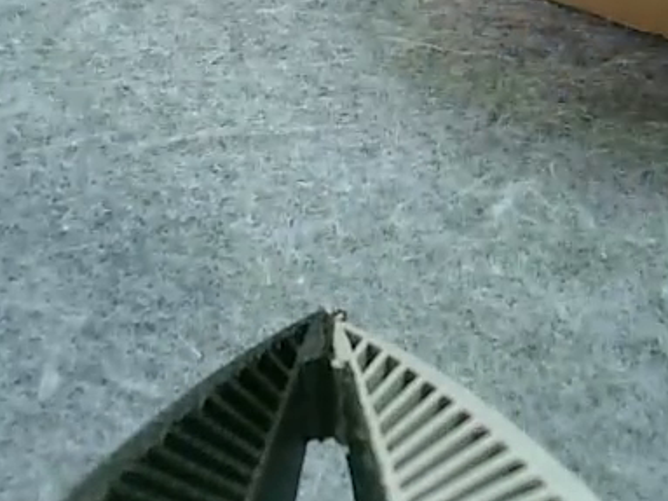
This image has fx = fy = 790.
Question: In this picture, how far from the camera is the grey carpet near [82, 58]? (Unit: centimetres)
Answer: 18.5

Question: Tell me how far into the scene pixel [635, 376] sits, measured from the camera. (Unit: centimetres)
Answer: 17.6

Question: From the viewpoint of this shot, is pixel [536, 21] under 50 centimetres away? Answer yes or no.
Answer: Yes.

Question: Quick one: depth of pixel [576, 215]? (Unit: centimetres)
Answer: 18.5

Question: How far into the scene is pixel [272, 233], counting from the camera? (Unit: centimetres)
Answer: 17.8

